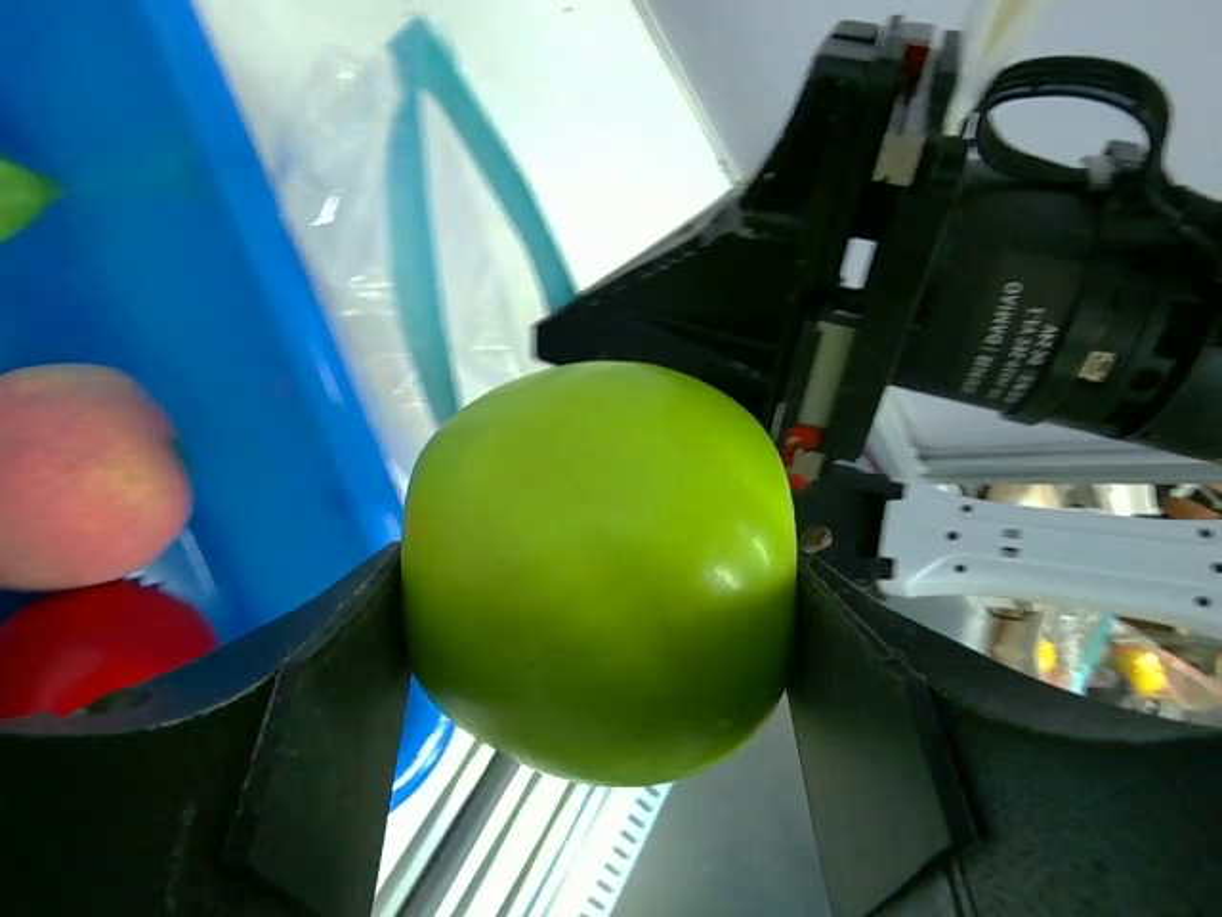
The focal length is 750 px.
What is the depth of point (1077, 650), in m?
1.059
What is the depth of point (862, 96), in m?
0.146
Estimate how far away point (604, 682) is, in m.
0.113
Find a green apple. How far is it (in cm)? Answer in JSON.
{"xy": [600, 543], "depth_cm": 11.2}
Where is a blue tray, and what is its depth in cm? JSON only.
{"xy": [163, 272], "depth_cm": 25.4}
